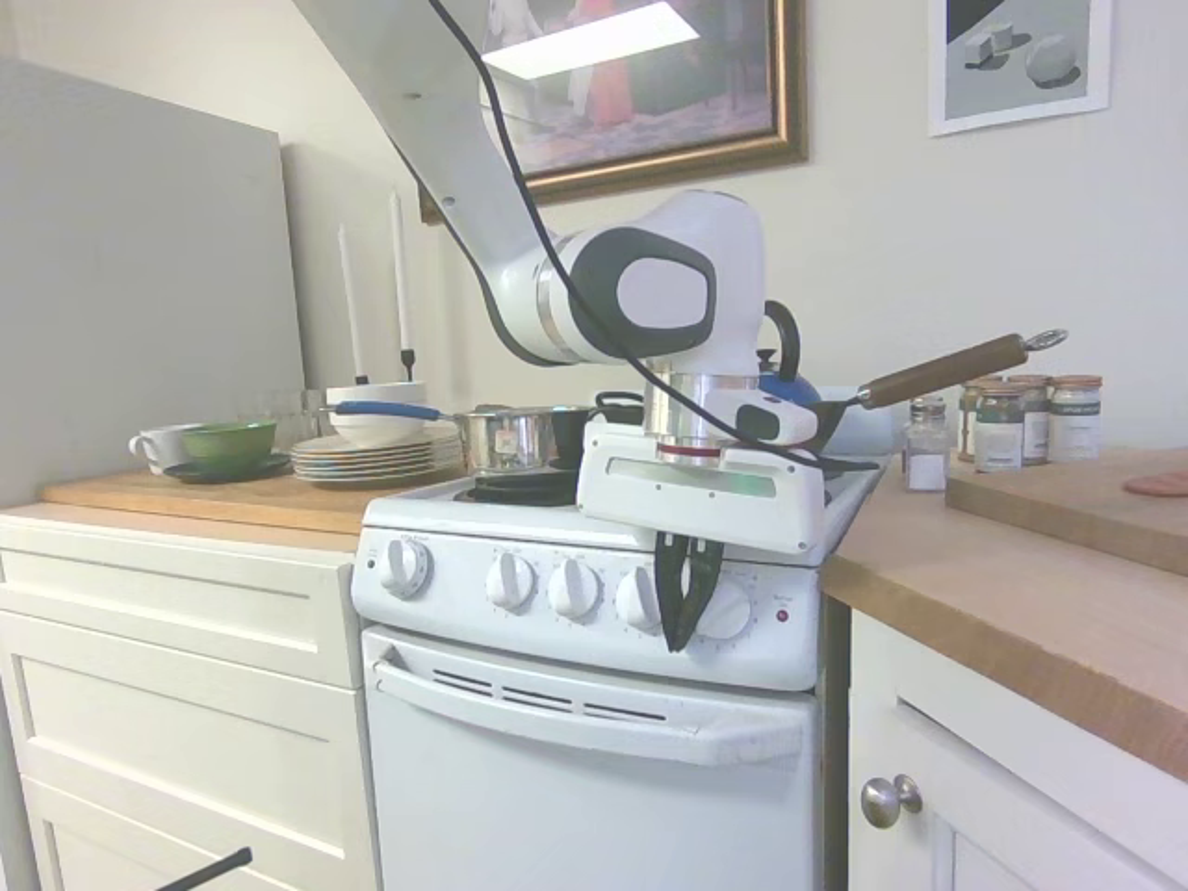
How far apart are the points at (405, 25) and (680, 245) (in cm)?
20.6
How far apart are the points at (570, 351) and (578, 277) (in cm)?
6.0
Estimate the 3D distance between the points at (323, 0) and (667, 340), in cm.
27.0
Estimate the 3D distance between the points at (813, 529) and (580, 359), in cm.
20.3
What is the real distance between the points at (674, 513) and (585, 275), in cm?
20.2
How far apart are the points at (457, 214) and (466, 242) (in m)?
0.022
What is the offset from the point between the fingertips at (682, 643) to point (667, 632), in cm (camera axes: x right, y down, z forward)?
-1.3, -1.0, -0.6
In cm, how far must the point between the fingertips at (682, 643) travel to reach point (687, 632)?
2.0
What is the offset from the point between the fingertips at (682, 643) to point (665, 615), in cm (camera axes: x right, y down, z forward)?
-1.4, -2.4, -0.6
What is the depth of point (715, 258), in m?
0.511
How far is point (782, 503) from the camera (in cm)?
52.1
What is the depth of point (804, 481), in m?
0.506
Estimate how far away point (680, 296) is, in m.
0.479
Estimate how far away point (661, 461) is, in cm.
57.3
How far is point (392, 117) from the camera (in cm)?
46.2
